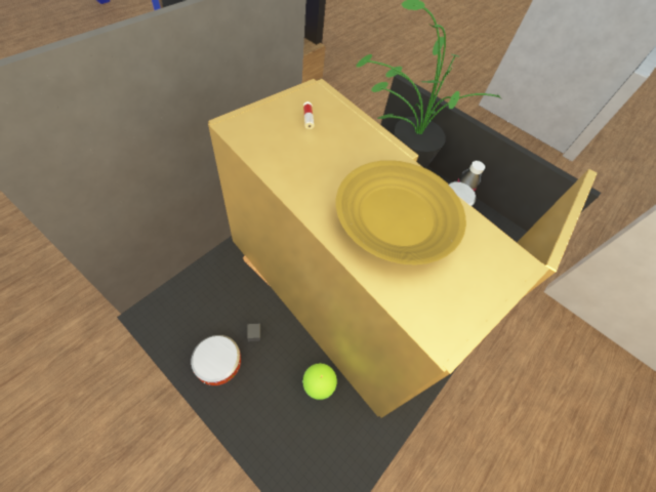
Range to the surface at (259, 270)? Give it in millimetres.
778

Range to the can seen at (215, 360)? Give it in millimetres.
652

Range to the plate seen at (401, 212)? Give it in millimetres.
498

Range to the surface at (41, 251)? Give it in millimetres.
1486

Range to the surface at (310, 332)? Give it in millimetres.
725

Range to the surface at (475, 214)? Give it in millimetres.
515

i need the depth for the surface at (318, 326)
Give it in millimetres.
660

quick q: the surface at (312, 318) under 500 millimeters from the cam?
no

